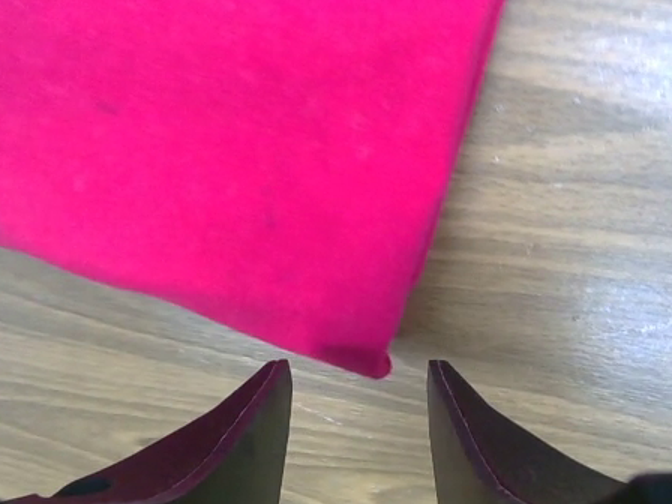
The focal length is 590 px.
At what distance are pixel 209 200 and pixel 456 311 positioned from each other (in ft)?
0.267

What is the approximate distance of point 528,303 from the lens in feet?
0.561

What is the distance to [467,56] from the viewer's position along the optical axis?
153 mm

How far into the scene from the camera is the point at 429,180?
16.5 centimetres

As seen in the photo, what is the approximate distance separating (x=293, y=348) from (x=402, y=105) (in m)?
0.083

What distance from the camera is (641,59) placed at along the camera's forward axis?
0.149 m

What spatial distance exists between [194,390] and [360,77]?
12.2 centimetres

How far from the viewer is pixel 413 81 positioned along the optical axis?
0.158 meters

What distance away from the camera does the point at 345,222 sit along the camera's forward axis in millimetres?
173

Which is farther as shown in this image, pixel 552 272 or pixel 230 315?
pixel 230 315

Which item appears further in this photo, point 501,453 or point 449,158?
point 449,158

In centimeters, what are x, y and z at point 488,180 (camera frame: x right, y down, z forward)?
(4.3, -2.0, 16.6)

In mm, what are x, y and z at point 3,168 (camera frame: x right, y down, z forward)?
(-101, -25, 188)

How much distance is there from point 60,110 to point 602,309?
170 millimetres

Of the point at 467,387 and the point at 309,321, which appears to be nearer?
the point at 467,387

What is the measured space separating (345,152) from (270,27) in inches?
1.49

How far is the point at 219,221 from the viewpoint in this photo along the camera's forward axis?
0.180 metres

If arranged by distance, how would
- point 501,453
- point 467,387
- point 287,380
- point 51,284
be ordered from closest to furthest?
1. point 501,453
2. point 467,387
3. point 287,380
4. point 51,284

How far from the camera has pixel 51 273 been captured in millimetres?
215

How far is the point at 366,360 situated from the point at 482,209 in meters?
0.060

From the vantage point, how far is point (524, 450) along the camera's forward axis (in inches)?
3.32

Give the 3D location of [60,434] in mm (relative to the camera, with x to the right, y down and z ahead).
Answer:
(-107, 71, 232)

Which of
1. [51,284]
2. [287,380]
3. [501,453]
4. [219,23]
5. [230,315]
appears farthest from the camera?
[51,284]
